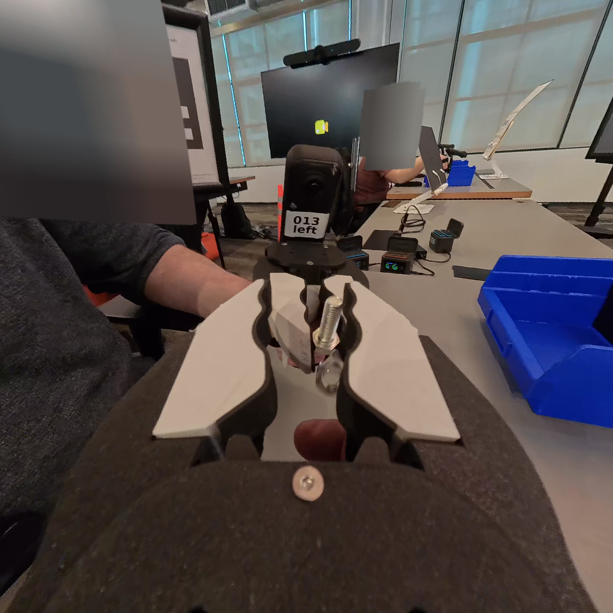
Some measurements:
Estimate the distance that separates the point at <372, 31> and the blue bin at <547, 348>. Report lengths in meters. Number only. 5.05
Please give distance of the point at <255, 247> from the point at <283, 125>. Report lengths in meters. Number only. 1.73
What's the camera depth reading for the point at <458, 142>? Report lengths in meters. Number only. 4.02
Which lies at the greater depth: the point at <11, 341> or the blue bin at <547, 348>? blue bin at <547, 348>
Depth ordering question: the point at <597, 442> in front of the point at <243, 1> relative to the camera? Yes
